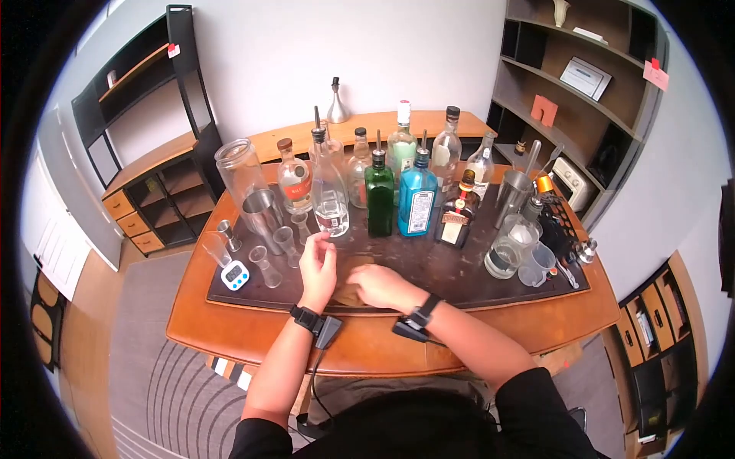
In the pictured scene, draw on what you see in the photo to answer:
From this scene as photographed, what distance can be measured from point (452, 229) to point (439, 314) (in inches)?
9.52

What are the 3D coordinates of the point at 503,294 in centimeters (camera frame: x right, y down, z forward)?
(30.1, 13.6, 50.7)

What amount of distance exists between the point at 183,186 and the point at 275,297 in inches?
54.49

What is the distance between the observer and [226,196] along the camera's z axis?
0.709 meters

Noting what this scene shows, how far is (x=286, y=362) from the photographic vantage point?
1.140 ft

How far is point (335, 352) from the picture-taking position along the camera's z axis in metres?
0.422

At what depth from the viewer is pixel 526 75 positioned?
1.223 m

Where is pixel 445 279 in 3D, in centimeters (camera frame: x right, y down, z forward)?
(15.6, 9.8, 54.0)

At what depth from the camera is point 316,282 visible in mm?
413

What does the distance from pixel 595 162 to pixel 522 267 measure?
916 mm

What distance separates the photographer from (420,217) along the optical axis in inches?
22.19

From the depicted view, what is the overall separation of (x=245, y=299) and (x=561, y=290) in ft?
2.744

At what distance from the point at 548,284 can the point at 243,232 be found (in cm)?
89.6

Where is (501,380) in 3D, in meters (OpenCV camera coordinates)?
(0.203, 0.235, 0.299)

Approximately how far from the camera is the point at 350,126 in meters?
1.418

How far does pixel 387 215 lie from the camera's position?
1.836 feet

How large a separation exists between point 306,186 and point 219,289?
364mm

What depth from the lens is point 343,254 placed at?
22.89 inches
